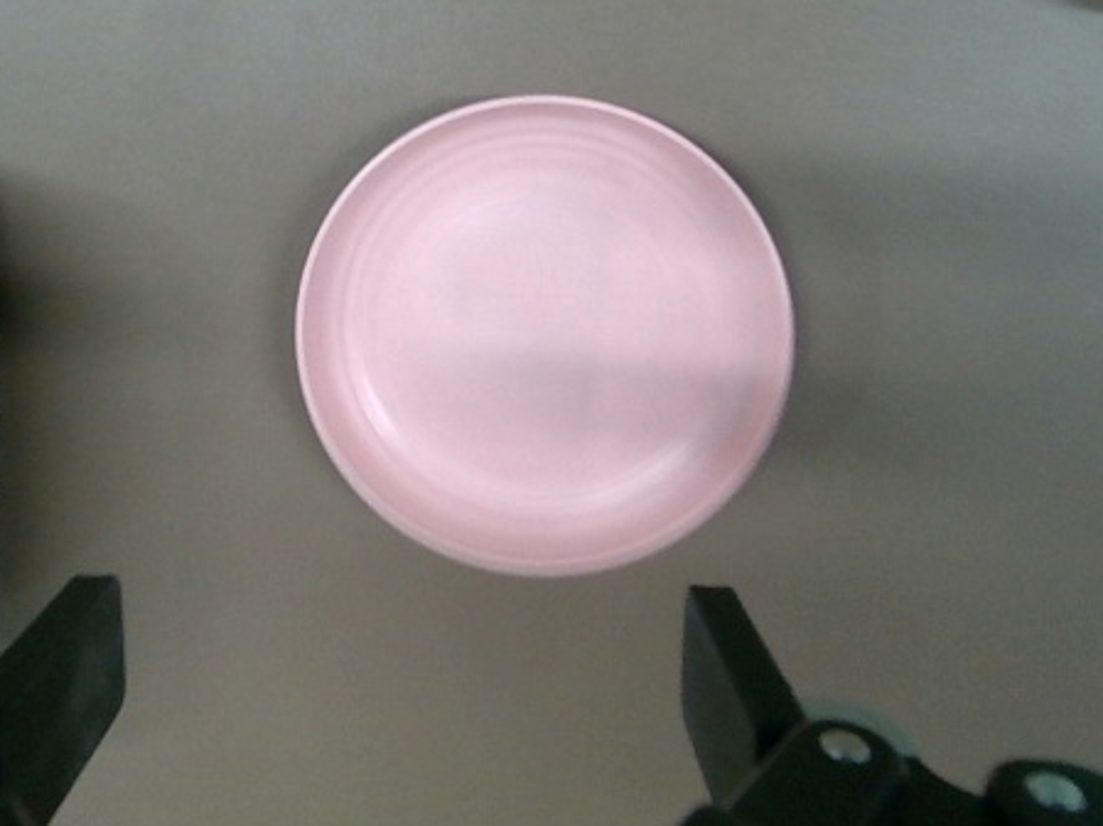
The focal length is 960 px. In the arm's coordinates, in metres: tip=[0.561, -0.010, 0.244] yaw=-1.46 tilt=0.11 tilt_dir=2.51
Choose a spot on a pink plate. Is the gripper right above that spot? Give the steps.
Pink plate: at (546, 296)
Where the gripper would land: (485, 323)
Gap right in the picture ~ 0.025 m
Gap up in the picture ~ 0.011 m
Picture right, in the arm's axes = (cos(yaw), sin(yaw)) = (cos(-1.46), sin(-1.46)) = (0.111, -0.994)
Picture up, in the arm's axes = (-sin(yaw), cos(yaw)) = (0.994, 0.111)
Move = gap right * picture right + gap up * picture up = 0.025 * (0.111, -0.994) + 0.011 * (0.994, 0.111) = (0.014, -0.024) m
Goal = tip + move = (0.561, -0.010) + (0.014, -0.024) = (0.575, -0.034) m
Length of the move = sqrt(0.014**2 + (-0.024)**2) = 0.028 m
Lined up (within 0.02 m)? 0.028 >= 0.02, so no
